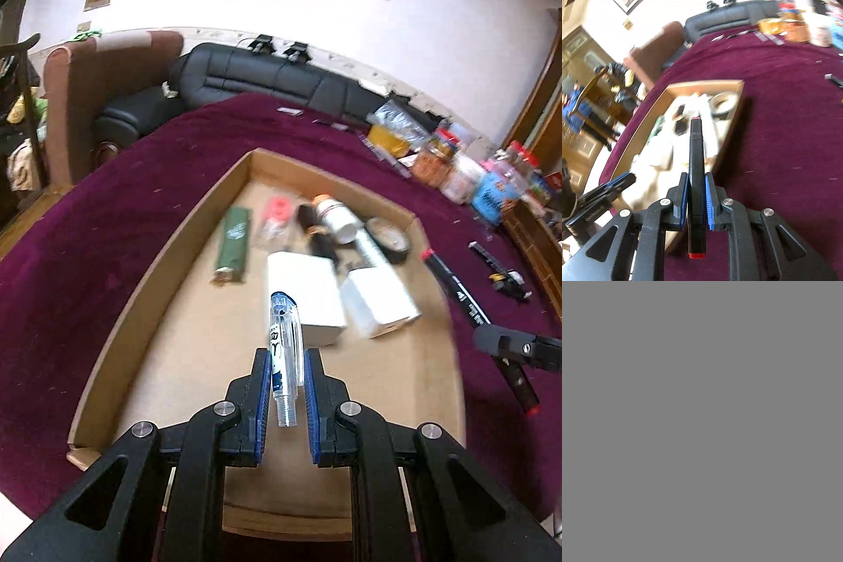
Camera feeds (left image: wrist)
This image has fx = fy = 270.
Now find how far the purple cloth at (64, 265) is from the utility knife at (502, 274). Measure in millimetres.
559 millimetres
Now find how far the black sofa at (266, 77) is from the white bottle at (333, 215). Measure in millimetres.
1374 millimetres
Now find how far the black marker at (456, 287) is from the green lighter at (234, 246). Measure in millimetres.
157 millimetres
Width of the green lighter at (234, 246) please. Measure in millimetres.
22 millimetres
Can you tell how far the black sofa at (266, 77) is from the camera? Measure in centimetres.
109.6 centimetres
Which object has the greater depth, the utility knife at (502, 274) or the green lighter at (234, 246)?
the utility knife
